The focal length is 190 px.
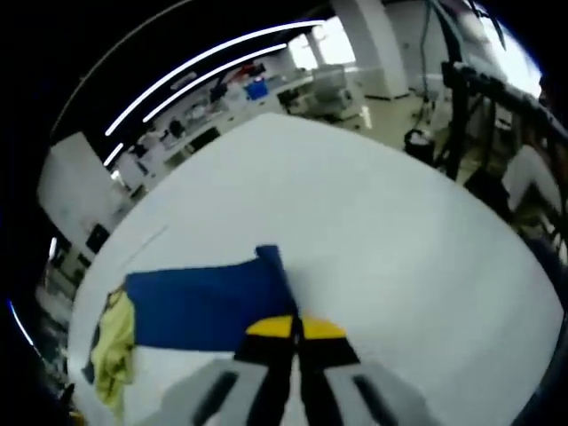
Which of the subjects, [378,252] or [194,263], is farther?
[194,263]

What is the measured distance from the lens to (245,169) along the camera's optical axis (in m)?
0.380

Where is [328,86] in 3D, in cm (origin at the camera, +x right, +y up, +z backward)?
(44.5, 179.1, -176.6)

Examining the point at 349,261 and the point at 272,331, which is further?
the point at 349,261

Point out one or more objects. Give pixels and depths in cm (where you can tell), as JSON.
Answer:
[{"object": "blue sleeve", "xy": [204, 302], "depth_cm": 18.1}, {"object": "black stand", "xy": [461, 107]}, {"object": "dark bin", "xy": [418, 141], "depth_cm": 99.7}]

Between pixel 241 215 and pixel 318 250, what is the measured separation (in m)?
0.140

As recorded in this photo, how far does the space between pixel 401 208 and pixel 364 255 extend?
0.227 ft

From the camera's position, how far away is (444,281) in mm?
109

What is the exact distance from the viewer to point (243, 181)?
340 millimetres

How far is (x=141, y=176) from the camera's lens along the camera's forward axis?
5.686ft

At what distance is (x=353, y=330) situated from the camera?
11.9 centimetres

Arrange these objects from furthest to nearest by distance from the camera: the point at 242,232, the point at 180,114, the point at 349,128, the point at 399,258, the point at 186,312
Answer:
the point at 180,114 → the point at 349,128 → the point at 242,232 → the point at 186,312 → the point at 399,258

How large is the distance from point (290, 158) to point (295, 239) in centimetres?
19.4

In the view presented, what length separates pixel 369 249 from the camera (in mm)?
157

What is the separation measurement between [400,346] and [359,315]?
42 mm

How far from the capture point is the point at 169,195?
1.743ft

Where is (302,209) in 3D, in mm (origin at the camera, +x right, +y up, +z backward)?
(11, 27, -225)

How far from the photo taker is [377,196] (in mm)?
192
